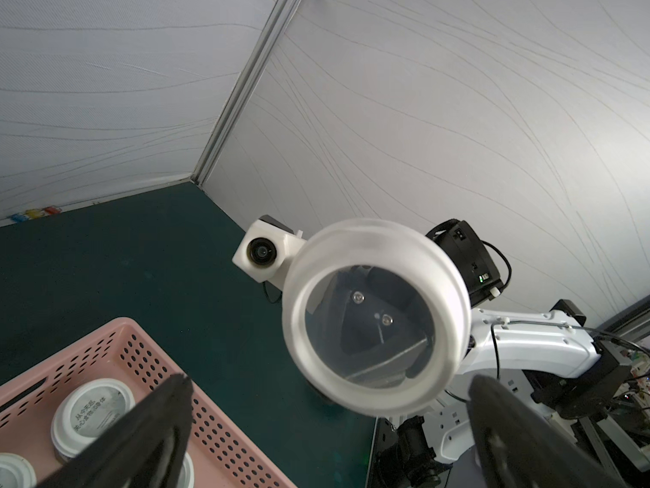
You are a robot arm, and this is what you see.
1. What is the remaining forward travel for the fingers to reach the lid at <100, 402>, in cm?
14.0 cm
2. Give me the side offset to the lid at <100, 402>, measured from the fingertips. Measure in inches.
left 10.0 in
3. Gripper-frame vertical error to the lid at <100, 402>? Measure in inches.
down 8.5 in
